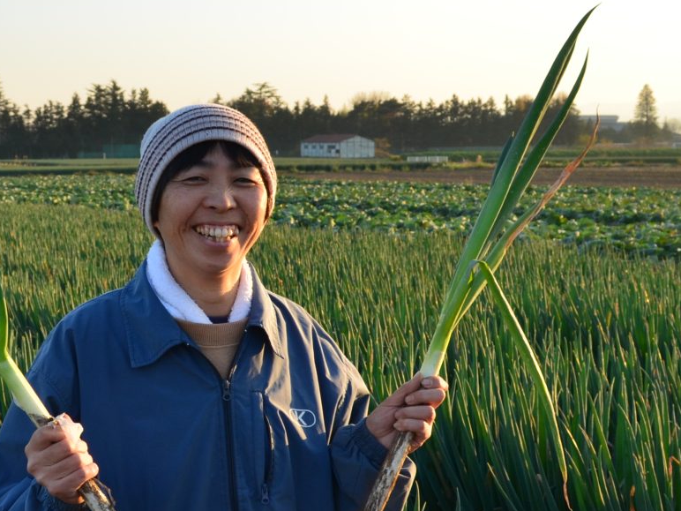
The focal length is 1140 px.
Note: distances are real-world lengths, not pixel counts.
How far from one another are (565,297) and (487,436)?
322 centimetres

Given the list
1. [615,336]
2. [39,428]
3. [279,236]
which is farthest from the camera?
[279,236]

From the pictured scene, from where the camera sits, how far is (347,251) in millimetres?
9309

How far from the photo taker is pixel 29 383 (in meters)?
1.67

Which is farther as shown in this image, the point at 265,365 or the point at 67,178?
the point at 67,178

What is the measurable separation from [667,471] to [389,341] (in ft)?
5.83

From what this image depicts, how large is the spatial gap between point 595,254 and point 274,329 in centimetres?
777

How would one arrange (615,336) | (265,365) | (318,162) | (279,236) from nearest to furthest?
(265,365) < (615,336) < (279,236) < (318,162)

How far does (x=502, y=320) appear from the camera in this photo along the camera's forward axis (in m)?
5.02

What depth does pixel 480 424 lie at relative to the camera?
10.5ft

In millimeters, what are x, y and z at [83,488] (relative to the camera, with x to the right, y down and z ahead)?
(-344, 312, 1490)

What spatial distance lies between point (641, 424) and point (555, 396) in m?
0.50

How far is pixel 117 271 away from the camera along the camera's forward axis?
7.85 m

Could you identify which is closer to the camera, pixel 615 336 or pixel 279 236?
pixel 615 336

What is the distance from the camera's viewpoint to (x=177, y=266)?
1749 millimetres

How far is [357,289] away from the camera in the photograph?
6145 millimetres

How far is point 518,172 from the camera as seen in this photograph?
6.41 ft

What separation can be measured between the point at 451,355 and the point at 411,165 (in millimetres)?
59149

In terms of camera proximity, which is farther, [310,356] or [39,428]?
[310,356]

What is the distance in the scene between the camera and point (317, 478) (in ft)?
5.90

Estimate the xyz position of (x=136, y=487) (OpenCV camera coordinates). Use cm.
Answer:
(-30, 35, 167)

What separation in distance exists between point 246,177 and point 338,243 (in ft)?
28.4

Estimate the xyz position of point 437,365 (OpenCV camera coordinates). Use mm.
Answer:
(150, 174, 1809)
